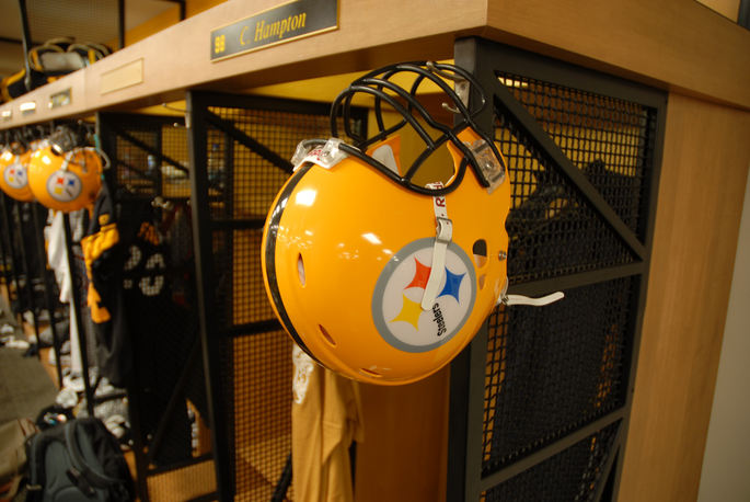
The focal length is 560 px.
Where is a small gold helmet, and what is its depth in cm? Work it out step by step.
Pixel: (65, 174)
Opposite edges: (37, 149), (93, 202)
Apparent size = sqrt((93 - 37)^2 + (202 - 149)^2) = 77 px
Physical size: about 22.3 cm
Distance from the camera = focal length * physical size / apparent size = 560 * 22.3 / 77 = 162.2 cm
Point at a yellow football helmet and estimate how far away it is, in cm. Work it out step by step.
Pixel: (391, 229)
Opposite edges: (352, 376), (437, 65)
Apparent size = sqrt((437 - 352)^2 + (376 - 65)^2) = 322 px
Physical size: about 37.3 cm
Distance from the camera = focal length * physical size / apparent size = 560 * 37.3 / 322 = 64.9 cm
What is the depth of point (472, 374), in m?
0.793
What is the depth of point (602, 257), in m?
1.044
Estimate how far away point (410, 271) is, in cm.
62.6
